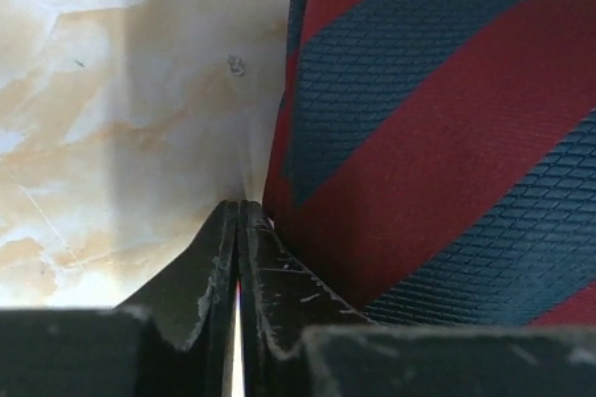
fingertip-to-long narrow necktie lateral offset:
1.8in right
